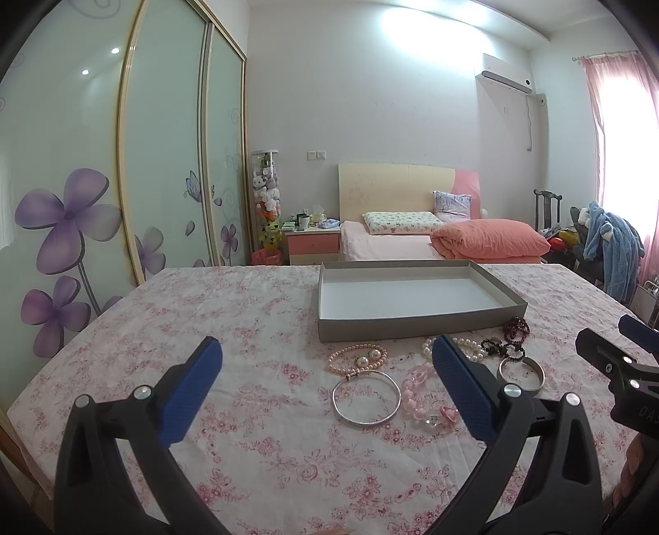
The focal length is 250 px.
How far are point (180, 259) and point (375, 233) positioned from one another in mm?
1438

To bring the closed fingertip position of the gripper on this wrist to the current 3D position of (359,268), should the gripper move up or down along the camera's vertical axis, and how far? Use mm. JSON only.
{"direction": "up", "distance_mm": 34}

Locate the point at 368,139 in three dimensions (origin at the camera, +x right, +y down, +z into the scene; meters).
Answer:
(0.386, -1.250, 2.205)

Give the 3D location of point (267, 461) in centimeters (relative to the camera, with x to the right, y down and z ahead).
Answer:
(-5.1, 16.2, 16.2)

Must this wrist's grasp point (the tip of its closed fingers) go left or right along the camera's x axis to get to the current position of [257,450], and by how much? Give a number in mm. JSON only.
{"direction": "left", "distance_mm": 62}

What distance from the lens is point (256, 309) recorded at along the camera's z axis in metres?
0.405

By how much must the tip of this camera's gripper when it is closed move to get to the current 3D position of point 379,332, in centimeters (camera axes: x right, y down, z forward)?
(6.6, 4.8, 18.5)

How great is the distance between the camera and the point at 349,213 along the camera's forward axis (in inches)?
93.71

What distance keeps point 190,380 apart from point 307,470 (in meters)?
0.148

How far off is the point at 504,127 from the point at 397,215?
1.851m

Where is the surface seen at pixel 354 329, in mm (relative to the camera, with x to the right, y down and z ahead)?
(32, 77, 314)

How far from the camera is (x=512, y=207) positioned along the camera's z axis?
2.399 metres

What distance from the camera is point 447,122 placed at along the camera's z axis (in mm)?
2108

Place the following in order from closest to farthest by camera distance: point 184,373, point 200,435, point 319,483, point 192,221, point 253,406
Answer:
point 184,373 < point 319,483 < point 200,435 < point 253,406 < point 192,221

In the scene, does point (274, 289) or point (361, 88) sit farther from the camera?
point (361, 88)

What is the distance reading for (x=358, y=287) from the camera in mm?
473

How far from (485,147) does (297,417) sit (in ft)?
9.986

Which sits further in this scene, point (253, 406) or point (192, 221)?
point (192, 221)

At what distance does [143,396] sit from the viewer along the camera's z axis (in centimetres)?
5.8

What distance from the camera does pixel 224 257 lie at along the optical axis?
183.8cm

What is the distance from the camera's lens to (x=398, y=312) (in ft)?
1.259

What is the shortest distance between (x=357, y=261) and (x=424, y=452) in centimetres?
38.6

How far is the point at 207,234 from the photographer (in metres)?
1.589

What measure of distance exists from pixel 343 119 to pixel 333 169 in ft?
1.694

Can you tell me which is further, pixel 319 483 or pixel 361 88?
pixel 361 88

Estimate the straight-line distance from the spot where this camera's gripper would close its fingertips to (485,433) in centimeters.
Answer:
9.2

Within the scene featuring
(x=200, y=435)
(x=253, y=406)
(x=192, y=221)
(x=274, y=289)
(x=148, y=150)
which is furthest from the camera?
(x=192, y=221)
